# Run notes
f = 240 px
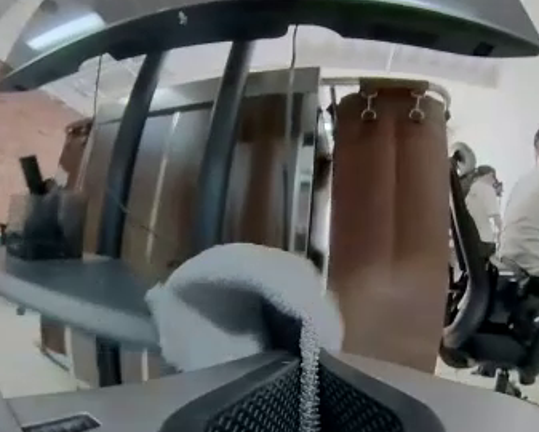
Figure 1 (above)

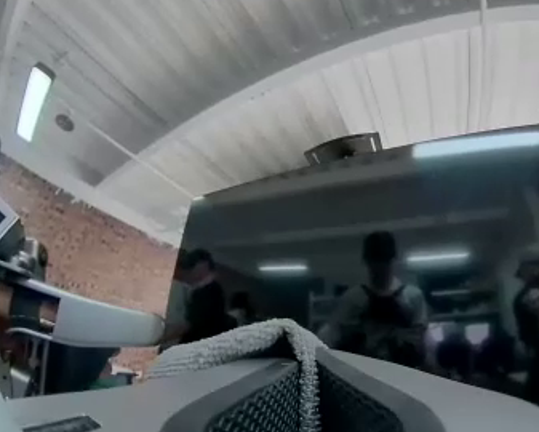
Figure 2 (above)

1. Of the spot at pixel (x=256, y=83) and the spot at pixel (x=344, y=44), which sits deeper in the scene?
the spot at pixel (x=256, y=83)
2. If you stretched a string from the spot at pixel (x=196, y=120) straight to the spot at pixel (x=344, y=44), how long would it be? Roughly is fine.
roughly 141 cm
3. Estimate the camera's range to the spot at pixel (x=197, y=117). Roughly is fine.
roughly 208 cm
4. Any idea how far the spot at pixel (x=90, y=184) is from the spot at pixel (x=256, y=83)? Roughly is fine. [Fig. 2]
roughly 314 cm
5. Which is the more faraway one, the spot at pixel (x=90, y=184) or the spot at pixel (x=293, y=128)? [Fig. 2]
the spot at pixel (x=90, y=184)
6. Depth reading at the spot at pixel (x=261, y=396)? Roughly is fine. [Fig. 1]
roughly 7 cm
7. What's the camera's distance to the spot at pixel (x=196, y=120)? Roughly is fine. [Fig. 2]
roughly 212 cm
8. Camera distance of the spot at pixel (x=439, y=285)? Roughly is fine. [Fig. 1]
roughly 39 cm
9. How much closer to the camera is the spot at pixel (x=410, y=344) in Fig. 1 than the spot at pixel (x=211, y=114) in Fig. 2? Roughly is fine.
163 cm
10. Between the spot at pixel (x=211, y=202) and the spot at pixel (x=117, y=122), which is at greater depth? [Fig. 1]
the spot at pixel (x=117, y=122)
